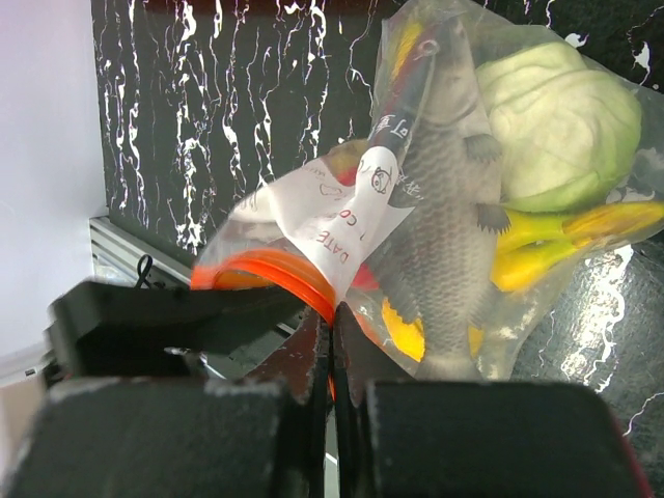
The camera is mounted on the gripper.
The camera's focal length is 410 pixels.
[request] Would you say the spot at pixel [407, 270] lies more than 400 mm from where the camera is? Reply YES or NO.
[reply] NO
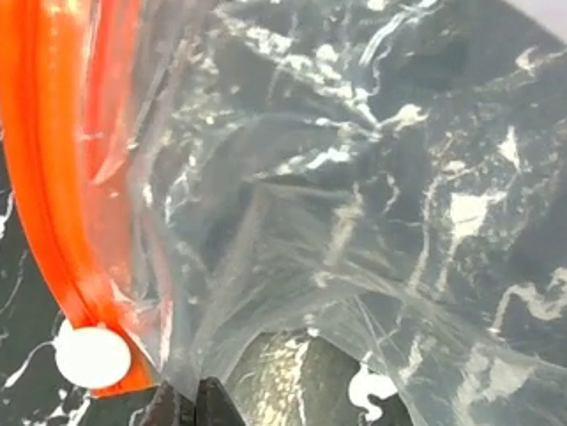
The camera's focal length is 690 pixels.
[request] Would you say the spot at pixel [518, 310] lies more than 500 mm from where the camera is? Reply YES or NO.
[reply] NO
